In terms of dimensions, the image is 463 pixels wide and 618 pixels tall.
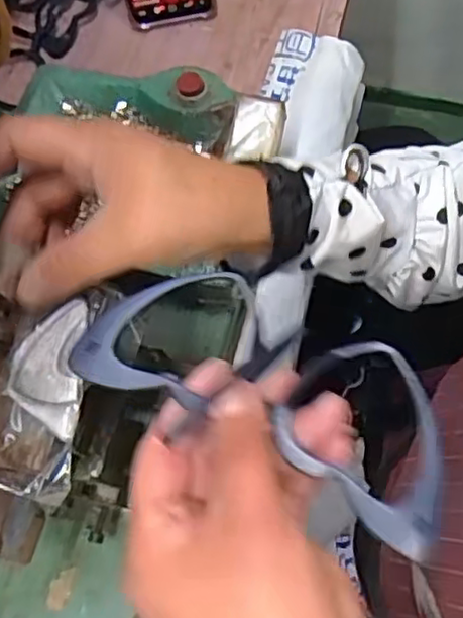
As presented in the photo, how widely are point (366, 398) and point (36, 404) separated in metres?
0.628

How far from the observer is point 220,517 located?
0.232 meters

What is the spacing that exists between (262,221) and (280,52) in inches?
13.43

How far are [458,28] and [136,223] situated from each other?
42.61 inches

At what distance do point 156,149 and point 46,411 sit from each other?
115 millimetres

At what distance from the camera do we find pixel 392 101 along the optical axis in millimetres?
1389

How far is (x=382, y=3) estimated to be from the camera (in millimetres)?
1070

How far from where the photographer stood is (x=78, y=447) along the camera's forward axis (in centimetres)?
34.3

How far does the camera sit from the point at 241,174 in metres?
0.288

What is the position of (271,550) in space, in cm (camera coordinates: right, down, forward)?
(1.4, 7.5, 22.3)

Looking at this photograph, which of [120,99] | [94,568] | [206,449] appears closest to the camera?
[206,449]

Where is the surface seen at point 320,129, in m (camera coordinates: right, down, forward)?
(0.076, -0.154, 0.537)

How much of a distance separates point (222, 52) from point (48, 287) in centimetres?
37.4

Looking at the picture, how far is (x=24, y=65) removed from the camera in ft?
1.950

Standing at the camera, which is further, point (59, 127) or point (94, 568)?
point (94, 568)

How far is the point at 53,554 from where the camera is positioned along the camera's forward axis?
1.343 ft

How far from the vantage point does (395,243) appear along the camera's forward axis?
338mm

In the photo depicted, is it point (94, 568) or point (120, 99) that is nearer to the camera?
point (94, 568)

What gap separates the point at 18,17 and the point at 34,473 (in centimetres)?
47.6

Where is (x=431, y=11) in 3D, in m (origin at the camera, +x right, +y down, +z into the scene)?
(0.359, -0.538, 1.079)

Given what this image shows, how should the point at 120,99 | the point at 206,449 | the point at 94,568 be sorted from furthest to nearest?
the point at 120,99, the point at 94,568, the point at 206,449

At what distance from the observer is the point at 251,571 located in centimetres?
22.0

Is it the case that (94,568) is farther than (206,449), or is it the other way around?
(94,568)
